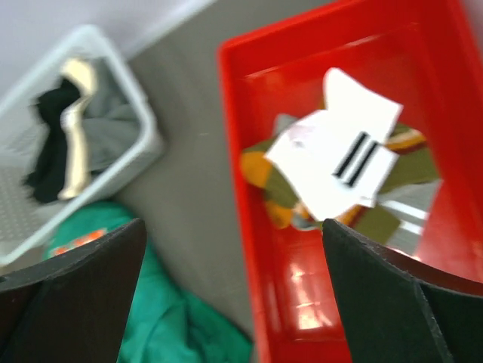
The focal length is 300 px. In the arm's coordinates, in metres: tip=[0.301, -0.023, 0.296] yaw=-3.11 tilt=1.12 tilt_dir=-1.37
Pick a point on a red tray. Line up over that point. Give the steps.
Red tray: at (410, 49)
Going straight down, the gripper lands at: (304, 241)
Gap right in the picture ≈ 0.159 m
Gap up in the picture ≈ 0.258 m
Picture right, in the arm's axes = (cos(yaw), sin(yaw)) = (cos(-3.11), sin(-3.11)) = (-1.000, -0.032)
Picture up, in the arm's axes = (-sin(yaw), cos(yaw)) = (0.032, -1.000)
Move = gap right * picture right + gap up * picture up = 0.159 * (-1.000, -0.032) + 0.258 * (0.032, -1.000) = (-0.151, -0.263) m
Target = tip + move = (0.301, -0.023) + (-0.151, -0.263) = (0.150, -0.286) m
Length of the move = sqrt((-0.151)^2 + (-0.263)^2) = 0.303 m
Lined up to begin with (within 0.02 m)? 0.303 >= 0.02, so no
